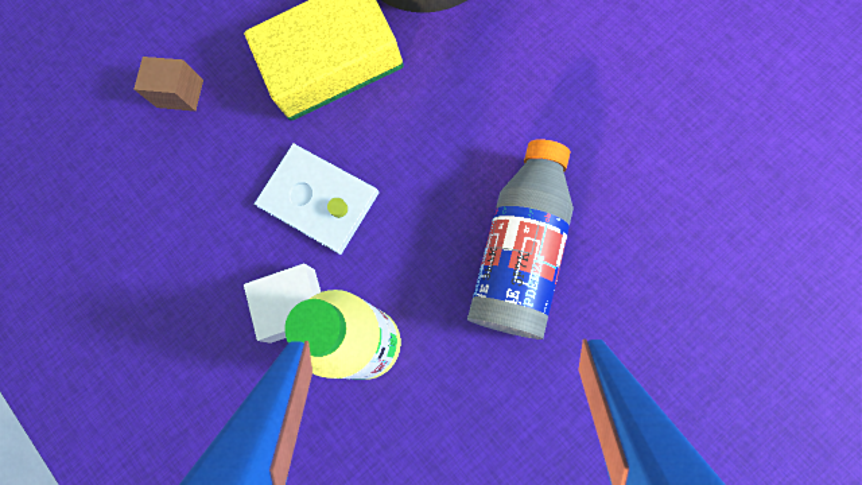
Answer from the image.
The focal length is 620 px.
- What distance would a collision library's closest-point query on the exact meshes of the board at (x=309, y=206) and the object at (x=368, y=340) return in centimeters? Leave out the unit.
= 4.3
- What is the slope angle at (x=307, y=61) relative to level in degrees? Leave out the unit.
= 0
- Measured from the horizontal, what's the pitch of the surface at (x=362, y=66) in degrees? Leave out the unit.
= 89
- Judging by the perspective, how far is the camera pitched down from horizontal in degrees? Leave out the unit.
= 75
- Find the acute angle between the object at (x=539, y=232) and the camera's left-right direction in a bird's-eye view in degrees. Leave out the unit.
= 75
